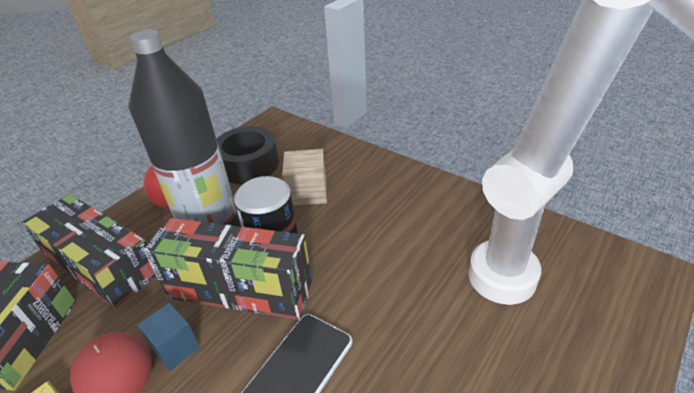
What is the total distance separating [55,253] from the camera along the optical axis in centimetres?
64.3

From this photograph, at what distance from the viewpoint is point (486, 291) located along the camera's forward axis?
1.930 feet

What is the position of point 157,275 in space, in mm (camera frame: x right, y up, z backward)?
(-241, -100, -595)

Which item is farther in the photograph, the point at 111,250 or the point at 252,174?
the point at 252,174

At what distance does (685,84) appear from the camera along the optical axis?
2.361 metres

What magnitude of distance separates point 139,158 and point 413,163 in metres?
1.699

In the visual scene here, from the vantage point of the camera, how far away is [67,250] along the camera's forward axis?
61.1 cm

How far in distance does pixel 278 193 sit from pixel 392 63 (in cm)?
228.5

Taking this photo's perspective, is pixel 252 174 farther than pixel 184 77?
Yes

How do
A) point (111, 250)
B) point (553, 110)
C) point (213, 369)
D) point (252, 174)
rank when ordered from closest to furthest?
point (553, 110), point (213, 369), point (111, 250), point (252, 174)

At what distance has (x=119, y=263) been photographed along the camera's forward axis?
59.9cm

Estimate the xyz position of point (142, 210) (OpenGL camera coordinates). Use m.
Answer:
(-0.335, -0.023, -0.768)

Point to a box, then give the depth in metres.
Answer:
[92, 249], 0.610 metres

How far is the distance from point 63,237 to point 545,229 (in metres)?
0.676

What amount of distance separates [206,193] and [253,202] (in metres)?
0.071

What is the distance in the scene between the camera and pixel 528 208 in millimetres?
482

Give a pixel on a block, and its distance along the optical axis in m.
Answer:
(306, 176), 0.720 m

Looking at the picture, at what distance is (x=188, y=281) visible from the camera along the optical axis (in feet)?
1.931

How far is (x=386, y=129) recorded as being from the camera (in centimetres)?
220.2
